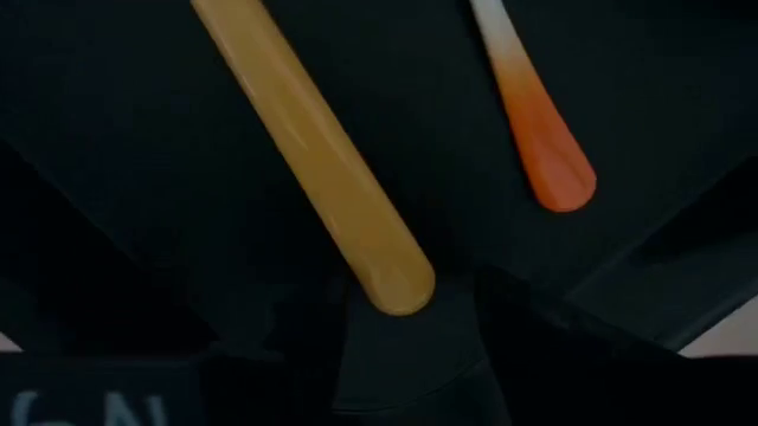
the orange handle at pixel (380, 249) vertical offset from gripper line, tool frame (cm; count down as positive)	-1.6
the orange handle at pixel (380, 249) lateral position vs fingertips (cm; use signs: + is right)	-1.0
